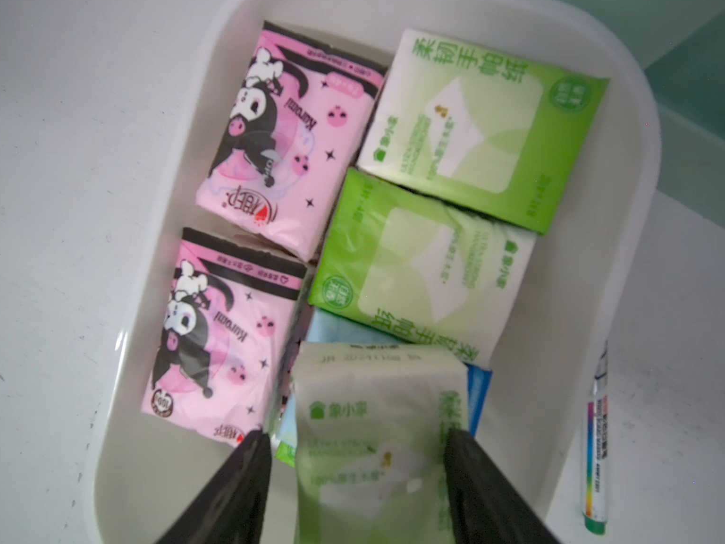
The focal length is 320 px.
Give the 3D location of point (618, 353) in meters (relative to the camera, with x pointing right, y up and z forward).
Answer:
(0.134, -0.040, 0.173)

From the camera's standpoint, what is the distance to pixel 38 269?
181 mm

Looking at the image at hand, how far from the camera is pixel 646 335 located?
0.567 feet

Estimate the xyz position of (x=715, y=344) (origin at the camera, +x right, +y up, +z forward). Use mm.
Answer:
(181, -35, 172)

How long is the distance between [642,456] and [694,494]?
31 millimetres

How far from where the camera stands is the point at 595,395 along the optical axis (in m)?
0.167

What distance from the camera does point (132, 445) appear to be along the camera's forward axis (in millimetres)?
123

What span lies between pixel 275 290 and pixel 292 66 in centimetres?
7.7

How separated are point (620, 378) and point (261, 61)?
221 millimetres

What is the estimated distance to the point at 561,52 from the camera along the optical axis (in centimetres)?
10.9

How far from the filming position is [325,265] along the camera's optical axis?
11.6 cm

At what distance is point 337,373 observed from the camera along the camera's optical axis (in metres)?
0.083

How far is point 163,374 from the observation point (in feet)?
0.389

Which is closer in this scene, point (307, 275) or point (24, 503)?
point (307, 275)

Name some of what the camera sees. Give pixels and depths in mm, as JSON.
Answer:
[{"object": "green pack", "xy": [376, 408], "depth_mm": 83}]

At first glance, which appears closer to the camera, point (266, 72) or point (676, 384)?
point (266, 72)

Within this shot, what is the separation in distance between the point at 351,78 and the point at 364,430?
4.24 inches
